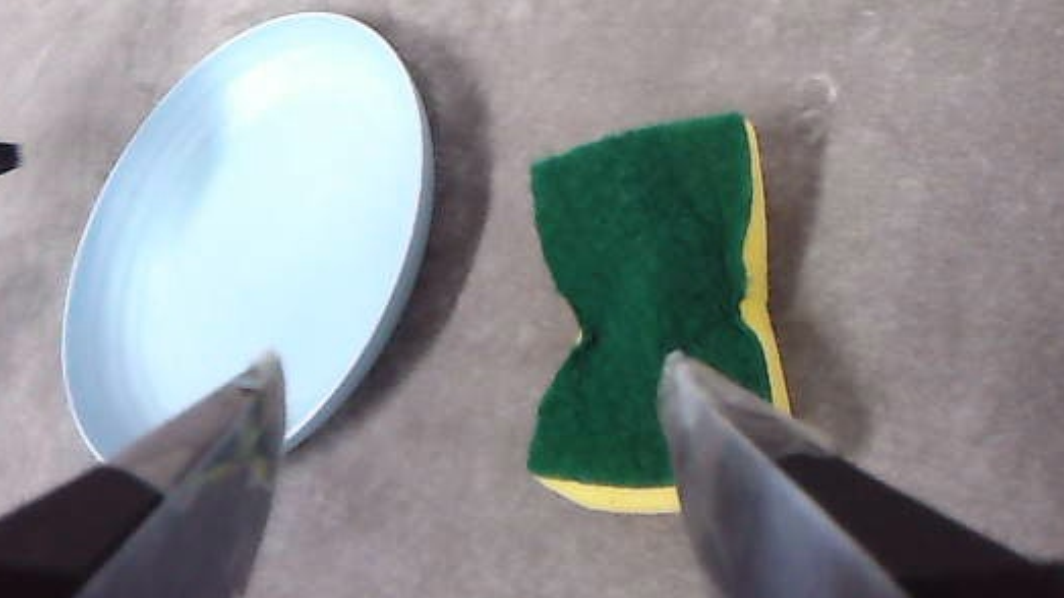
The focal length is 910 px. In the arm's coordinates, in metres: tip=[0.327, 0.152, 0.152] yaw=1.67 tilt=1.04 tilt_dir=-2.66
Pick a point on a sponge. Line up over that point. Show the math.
Sponge: pixel (656, 289)
Where the gripper would land: (768, 559)
Error right in the image ≈ -0.008 m
Error up in the image ≈ 0.062 m
Image right, in the arm's axes = (cos(yaw), sin(yaw)) = (cos(1.67), sin(1.67)) = (-0.099, 0.995)
Image up, in the arm's axes = (-sin(yaw), cos(yaw)) = (-0.995, -0.099)
Move = error right × image right + error up × image up = -0.008 × (-0.099, 0.995) + 0.062 × (-0.995, -0.099) = (-0.061, -0.014) m
Target = tip + move = (0.327, 0.152) + (-0.061, -0.014) = (0.266, 0.138) m
Distance to move = √((-0.061)² + (-0.014)²) = 0.063 m
Lined up already (within 0.02 m)? 0.063 ≥ 0.02, so no
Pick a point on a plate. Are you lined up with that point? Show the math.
Plate: pixel (251, 228)
Where the gripper would land: (768, 559)
Error right in the image ≈ -0.200 m
Error up in the image ≈ 0.155 m
Image right, in the arm's axes = (cos(yaw), sin(yaw)) = (cos(1.67), sin(1.67)) = (-0.099, 0.995)
Image up, in the arm's axes = (-sin(yaw), cos(yaw)) = (-0.995, -0.099)
Move = error right × image right + error up × image up = -0.200 × (-0.099, 0.995) + 0.155 × (-0.995, -0.099) = (-0.134, -0.214) m
Target = tip + move = (0.327, 0.152) + (-0.134, -0.214) = (0.193, -0.062) m
Distance to move = √((-0.134)² + (-0.214)²) = 0.252 m
Lined up (within 0.02 m)? 0.252 ≥ 0.02, so no
